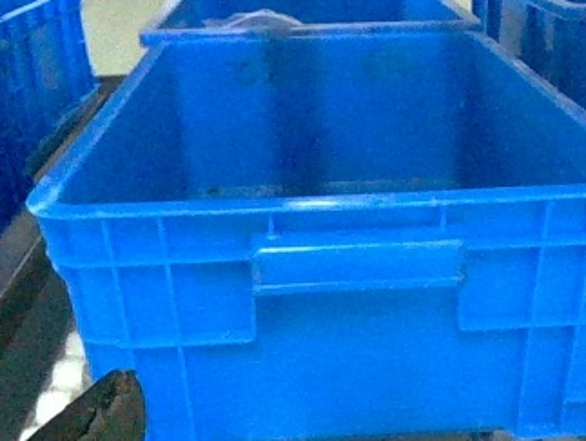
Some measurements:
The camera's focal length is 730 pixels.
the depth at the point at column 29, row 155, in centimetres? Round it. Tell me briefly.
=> The point at column 29, row 155 sits 86 cm from the camera.
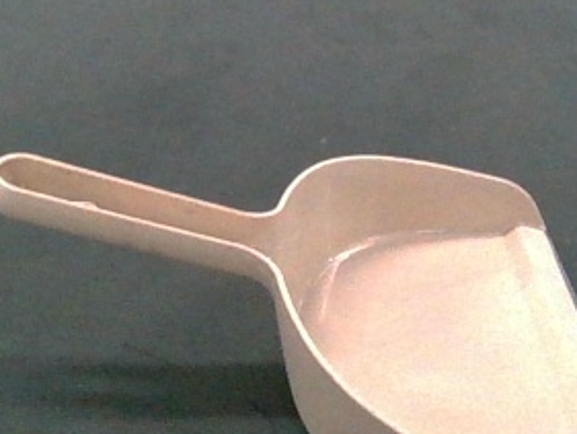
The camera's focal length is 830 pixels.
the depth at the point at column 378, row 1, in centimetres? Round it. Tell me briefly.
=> The point at column 378, row 1 sits 87 cm from the camera.
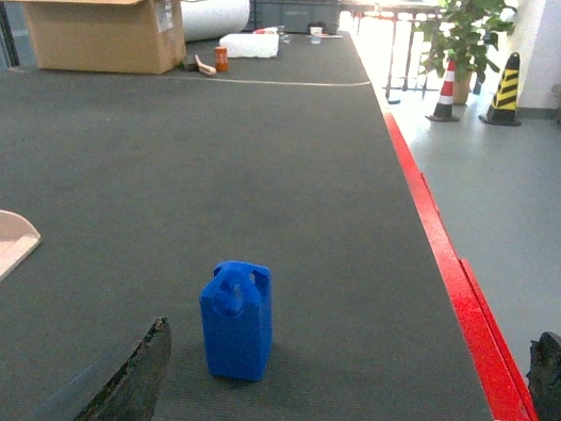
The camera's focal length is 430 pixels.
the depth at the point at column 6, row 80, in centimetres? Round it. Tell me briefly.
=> The point at column 6, row 80 sits 135 cm from the camera.
